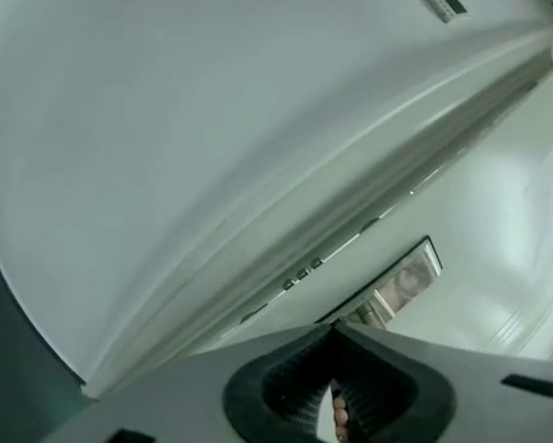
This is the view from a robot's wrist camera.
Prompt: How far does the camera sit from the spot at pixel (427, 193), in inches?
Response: Somewhere near 8 in.

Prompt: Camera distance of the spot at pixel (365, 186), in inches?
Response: It's 8 in away.

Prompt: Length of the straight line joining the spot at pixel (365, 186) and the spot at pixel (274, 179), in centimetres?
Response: Straight line: 11 cm.

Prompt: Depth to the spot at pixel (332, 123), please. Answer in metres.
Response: It's about 0.21 m away.

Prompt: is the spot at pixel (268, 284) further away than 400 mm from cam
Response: No

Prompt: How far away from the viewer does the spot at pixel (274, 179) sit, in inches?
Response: 9 in from the camera.

